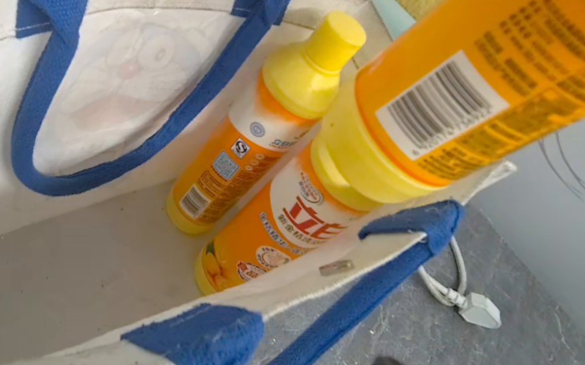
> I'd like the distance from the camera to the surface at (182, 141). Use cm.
Maybe 38.4 cm.
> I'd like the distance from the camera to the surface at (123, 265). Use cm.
Maybe 38.4 cm.
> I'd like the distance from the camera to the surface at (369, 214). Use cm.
Maybe 30.4 cm.
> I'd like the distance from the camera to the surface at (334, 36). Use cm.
Maybe 28.6 cm.
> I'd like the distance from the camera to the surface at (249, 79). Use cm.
Maybe 34.6 cm.
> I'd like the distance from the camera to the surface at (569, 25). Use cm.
Maybe 18.8 cm.
